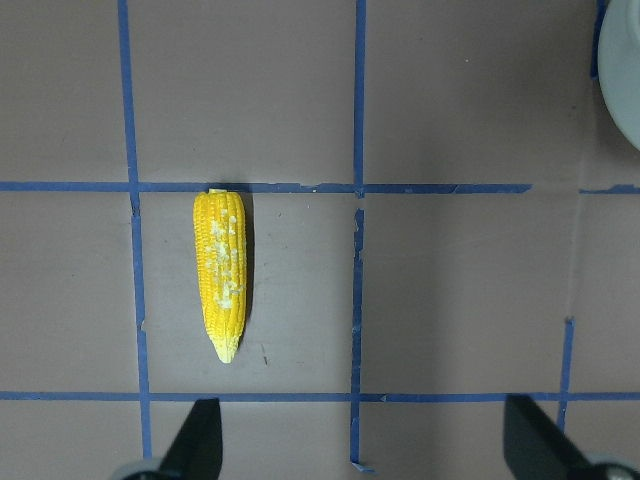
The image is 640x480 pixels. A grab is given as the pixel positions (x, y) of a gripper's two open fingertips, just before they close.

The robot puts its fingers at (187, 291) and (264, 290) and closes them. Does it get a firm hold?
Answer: Yes

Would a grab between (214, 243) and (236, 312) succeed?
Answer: No

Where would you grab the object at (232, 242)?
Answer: [[192, 277], [257, 276]]

